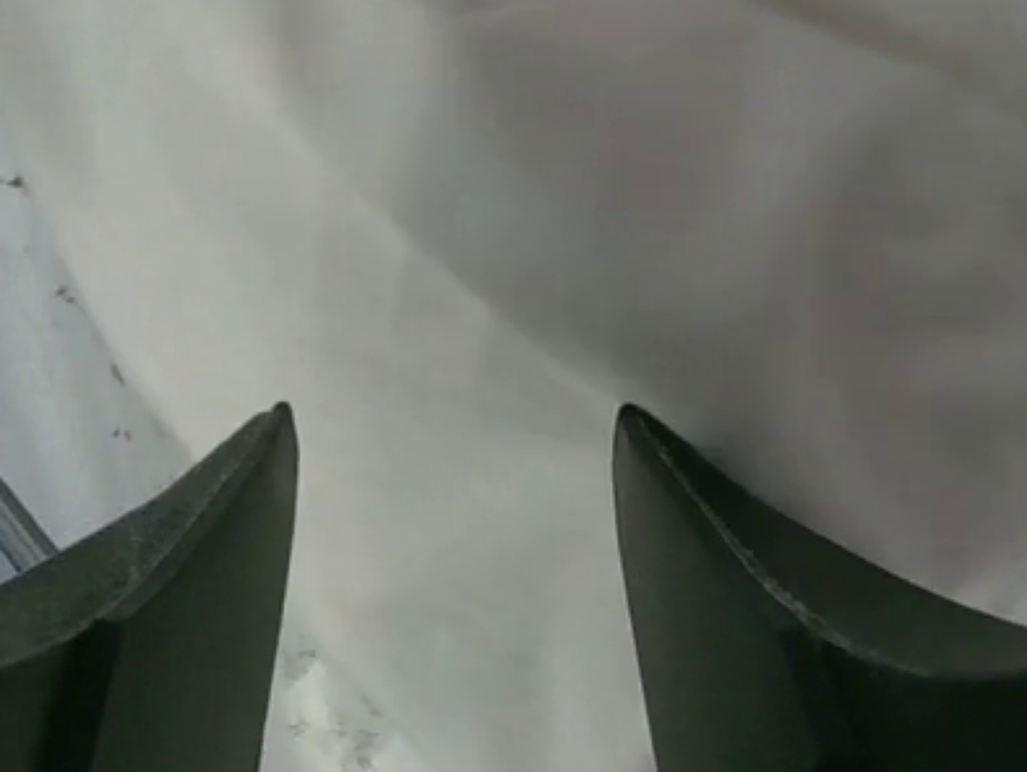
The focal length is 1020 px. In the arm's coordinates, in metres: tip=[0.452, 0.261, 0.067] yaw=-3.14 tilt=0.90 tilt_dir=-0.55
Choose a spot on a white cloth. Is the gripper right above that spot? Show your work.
White cloth: pixel (788, 58)
Where the gripper would land: (576, 375)
Offset right in the picture: about 0.029 m
Offset up in the picture: about 0.055 m
Picture right, in the arm's axes = (cos(yaw), sin(yaw)) = (cos(-3.14), sin(-3.14)) = (-1.000, -0.002)
Picture up, in the arm's axes = (-sin(yaw), cos(yaw)) = (0.002, -1.000)
Move = offset right * picture right + offset up * picture up = 0.029 * (-1.000, -0.002) + 0.055 * (0.002, -1.000) = (-0.029, -0.055) m
Goal = tip + move = (0.452, 0.261) + (-0.029, -0.055) = (0.423, 0.206) m
Distance to move = sqrt((-0.029)^2 + (-0.055)^2) = 0.062 m
Lined up (within 0.02 m)? 0.062 >= 0.02, so no
